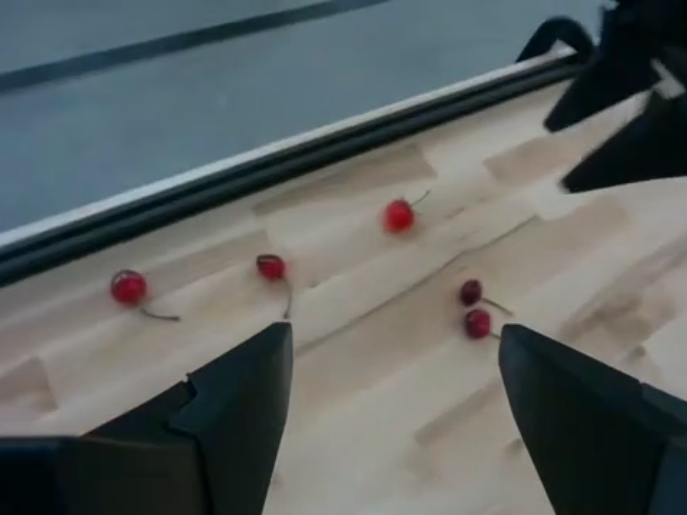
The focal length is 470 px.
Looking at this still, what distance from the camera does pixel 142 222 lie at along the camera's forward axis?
1.157 feet

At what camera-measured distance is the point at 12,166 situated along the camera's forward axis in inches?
50.53

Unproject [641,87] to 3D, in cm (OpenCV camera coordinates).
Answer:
(19.3, -11.0, 29.3)

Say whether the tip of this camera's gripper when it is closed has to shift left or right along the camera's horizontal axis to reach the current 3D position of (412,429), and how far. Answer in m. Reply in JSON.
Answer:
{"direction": "right", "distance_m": 0.037}

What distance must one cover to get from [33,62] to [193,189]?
1477 mm

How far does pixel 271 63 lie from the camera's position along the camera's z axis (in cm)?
162.8

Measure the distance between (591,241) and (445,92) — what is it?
0.21 meters

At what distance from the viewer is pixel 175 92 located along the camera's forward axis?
149.7 cm

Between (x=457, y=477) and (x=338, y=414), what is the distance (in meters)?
0.10

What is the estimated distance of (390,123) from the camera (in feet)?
1.43

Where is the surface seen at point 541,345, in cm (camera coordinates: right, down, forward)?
(3.9, 1.7, 8.9)

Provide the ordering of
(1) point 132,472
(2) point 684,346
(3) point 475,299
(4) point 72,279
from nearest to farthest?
(1) point 132,472 < (4) point 72,279 < (3) point 475,299 < (2) point 684,346

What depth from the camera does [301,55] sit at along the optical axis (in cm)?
167.5

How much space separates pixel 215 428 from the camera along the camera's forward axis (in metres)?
0.06

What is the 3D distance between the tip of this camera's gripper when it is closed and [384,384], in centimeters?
24.5

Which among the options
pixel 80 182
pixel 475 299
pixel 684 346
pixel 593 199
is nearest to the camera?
pixel 475 299

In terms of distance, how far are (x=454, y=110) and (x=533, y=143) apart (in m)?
0.09

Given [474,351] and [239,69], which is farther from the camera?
[239,69]

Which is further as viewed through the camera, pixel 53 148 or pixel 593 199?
pixel 53 148

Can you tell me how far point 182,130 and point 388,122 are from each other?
116.1cm

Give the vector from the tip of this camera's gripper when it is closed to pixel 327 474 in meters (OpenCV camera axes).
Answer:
(-0.024, 0.125, 0.200)

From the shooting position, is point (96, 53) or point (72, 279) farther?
point (96, 53)

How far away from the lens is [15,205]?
1232 millimetres

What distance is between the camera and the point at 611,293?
414 mm

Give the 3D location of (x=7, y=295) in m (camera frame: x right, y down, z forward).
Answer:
(-0.233, 0.026, 0.325)

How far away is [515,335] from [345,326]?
0.27 metres

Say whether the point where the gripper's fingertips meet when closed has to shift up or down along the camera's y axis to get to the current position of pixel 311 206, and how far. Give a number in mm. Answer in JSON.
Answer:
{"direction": "up", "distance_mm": 64}
